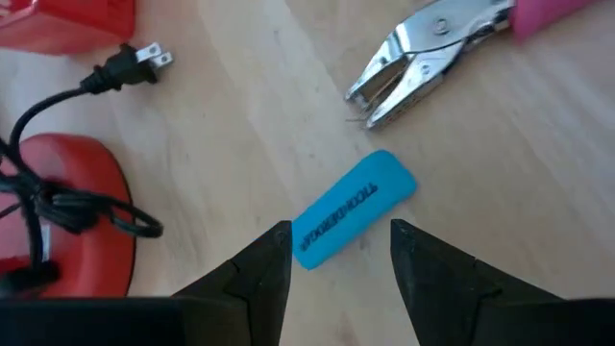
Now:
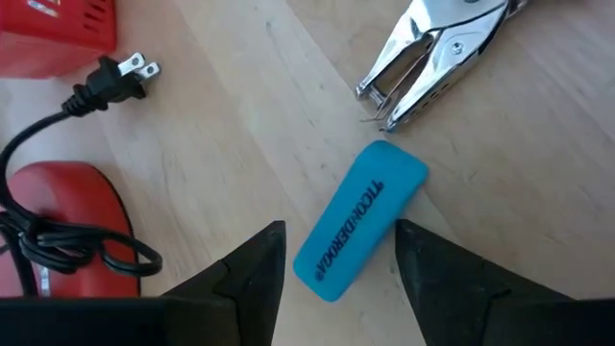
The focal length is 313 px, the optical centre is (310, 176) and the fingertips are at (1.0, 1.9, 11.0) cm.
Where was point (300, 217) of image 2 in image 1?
[289, 199]
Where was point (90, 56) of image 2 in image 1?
[107, 40]
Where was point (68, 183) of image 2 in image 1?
[76, 154]
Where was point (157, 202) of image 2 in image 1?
[158, 178]
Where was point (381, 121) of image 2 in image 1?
[362, 122]
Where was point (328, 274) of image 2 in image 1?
[311, 246]
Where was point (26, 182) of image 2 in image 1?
[36, 149]
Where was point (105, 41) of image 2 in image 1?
[122, 29]
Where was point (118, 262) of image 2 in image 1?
[126, 223]
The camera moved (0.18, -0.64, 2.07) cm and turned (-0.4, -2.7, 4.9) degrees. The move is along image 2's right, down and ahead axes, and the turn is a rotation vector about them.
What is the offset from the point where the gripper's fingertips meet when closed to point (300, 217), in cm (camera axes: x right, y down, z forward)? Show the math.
In image 1: (289, 199)
Lens distortion: small
With the camera's turn undone = (289, 199) rotated by (0.4, 2.7, -4.9) degrees = (306, 198)
Parallax in y = 198 - 217 = -19 px
Pixels from centre = 198 - 176 = 22 px
Depth = (focal length * move down - pixels from centre * move ahead) / parallax = (313 * (-0.64) - 22 * 2.07) / (-19) = (-200.32 - 45.54) / (-19) = -245.86 / (-19) = 12.9 cm
Right of the camera = (x - centre x) * depth / focal length = (300 - 310) * 12.9 / 313 = -0.4 cm
Down from the camera = (y - centre y) * depth / focal length = (217 - 176) * 12.9 / 313 = 1.7 cm
Offset = (right, down, depth) - fingertips = (-0.4, 1.7, 12.9) - (1.0, 1.9, 11.0) = (-1.4, -0.2, 1.9) cm
If I closed now, would that point be between the fingertips? no
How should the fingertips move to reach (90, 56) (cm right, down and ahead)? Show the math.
In image 1: (107, 40)
Lens distortion: small
With the camera's turn undone = (107, 40) rotated by (0.4, 2.7, -4.9) degrees = (116, 58)
Parallax in x = 116 - 90 = 26 px
Pixels from centre = 116 - 310 = -194 px
Depth = (focal length * move right - pixels from centre * move ahead) / parallax = (313 * 0.18 - (-194) * 2.07) / 26 = (56.34 - (-401.58)) / 26 = 457.92 / 26 = 17.6 cm
Right of the camera ≈ -12.5 cm
Down from the camera ≈ -6.9 cm
Offset = (right, down, depth) - fingertips = (-12.5, -6.9, 17.6) - (1.0, 1.9, 11.0) = (-13.5, -8.8, 6.6) cm
If I closed now, would that point be between the fingertips? no
